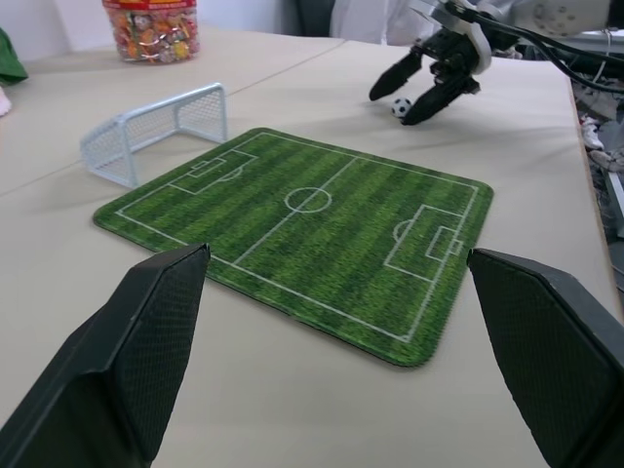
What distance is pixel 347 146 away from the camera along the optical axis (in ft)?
1.174

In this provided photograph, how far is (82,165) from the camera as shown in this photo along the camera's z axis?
32.3 centimetres

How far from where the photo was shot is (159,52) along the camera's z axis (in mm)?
601

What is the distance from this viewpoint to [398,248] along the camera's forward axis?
0.766 ft

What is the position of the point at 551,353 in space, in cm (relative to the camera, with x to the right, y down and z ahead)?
(4.3, 2.1, 6.8)

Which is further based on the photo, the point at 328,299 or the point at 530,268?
the point at 328,299

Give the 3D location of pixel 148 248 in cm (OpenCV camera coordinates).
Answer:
(-9.9, 0.8, 23.2)

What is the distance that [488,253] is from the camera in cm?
9.6

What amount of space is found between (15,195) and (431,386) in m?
0.311

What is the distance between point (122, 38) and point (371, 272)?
598mm

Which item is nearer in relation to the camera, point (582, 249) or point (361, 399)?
point (361, 399)

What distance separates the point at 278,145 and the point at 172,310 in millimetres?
296

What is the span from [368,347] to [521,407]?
0.100m

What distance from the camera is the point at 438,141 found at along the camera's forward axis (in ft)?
1.218

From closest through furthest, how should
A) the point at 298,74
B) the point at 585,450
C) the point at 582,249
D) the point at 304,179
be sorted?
the point at 585,450
the point at 582,249
the point at 304,179
the point at 298,74

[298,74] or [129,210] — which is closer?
[129,210]

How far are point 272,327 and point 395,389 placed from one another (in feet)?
0.208

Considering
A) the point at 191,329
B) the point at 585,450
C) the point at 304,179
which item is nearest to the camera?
the point at 585,450

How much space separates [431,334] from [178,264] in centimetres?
13.7

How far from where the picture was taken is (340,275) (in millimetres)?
214

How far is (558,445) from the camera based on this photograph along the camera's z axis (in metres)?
0.067

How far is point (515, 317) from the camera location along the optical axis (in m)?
0.079

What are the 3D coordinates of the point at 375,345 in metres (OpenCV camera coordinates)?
(0.029, 0.050, 0.176)
